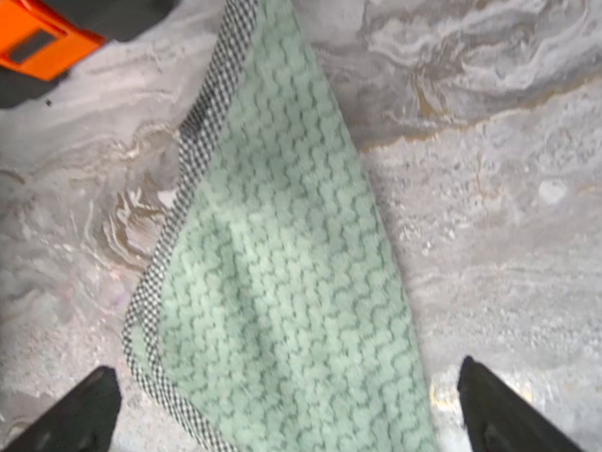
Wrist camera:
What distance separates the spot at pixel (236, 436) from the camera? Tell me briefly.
176 millimetres.
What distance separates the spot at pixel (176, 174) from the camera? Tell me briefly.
187 millimetres.
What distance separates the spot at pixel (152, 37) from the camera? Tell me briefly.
183 millimetres.
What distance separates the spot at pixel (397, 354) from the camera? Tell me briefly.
168 millimetres.
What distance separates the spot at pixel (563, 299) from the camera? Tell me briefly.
159 millimetres.
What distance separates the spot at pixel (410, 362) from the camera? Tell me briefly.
169 millimetres.
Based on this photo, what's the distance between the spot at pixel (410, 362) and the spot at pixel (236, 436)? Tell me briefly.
roughly 88 millimetres
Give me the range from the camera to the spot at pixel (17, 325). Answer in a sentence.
I'd estimate 214 millimetres.
